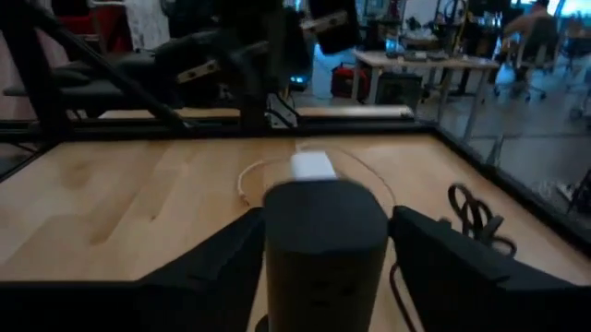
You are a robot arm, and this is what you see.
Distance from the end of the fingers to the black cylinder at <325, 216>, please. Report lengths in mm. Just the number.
25
